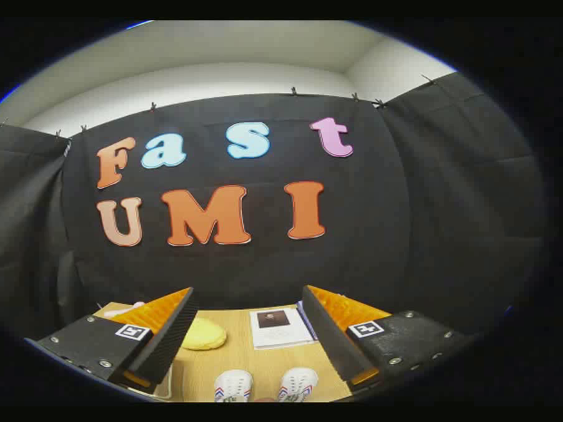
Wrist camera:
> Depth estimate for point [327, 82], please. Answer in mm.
1244 mm.
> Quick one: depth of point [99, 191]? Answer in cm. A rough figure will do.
74 cm.
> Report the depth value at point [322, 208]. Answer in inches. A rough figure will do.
36 in.
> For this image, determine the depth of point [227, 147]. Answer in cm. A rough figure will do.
86 cm.
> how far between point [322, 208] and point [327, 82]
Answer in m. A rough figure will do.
1.18 m.
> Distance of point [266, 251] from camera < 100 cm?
Yes.
